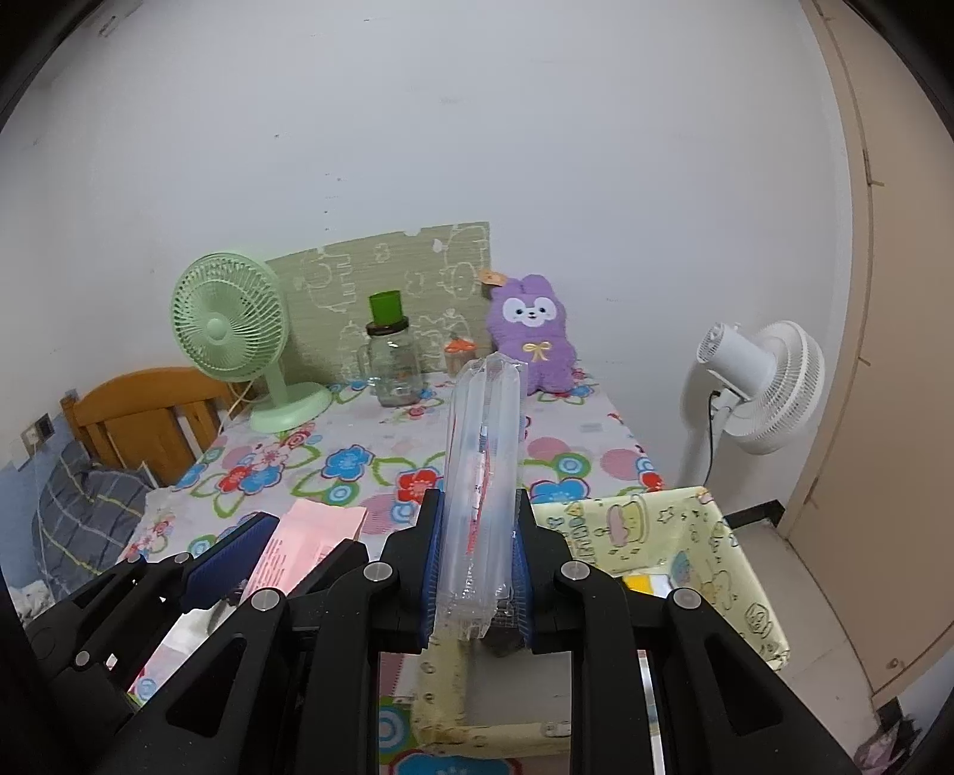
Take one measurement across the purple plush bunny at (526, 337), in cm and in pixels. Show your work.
True span ≈ 11.9 cm
Endpoints: (496, 345), (564, 328)
Apparent span = √((564 - 496)² + (345 - 328)²) = 70 px
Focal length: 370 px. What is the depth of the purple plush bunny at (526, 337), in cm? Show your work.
Distance from the camera = focal length · true span / apparent span = 370 · 11.9 / 70 = 62.9 cm
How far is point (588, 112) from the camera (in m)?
0.494
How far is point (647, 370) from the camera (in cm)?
74.5
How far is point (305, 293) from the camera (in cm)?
64.9
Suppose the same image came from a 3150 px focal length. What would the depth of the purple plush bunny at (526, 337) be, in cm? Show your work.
Distance from the camera = focal length · true span / apparent span = 3150 · 11.9 / 70 = 535.5 cm
